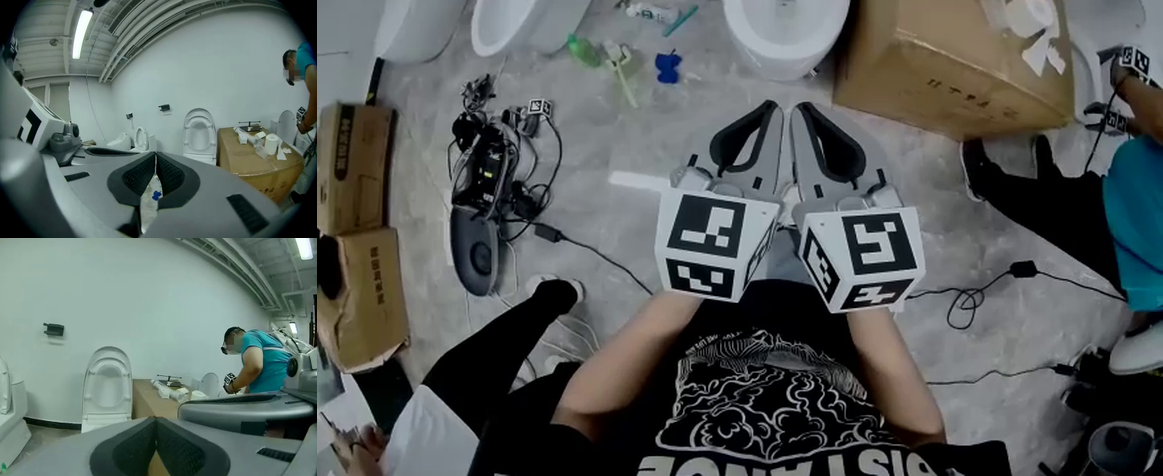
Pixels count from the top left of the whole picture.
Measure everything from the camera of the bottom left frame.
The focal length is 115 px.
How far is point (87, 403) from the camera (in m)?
0.76
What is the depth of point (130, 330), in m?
1.15
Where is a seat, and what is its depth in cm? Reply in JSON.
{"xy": [106, 384], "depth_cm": 86.8}
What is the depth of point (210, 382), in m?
1.35
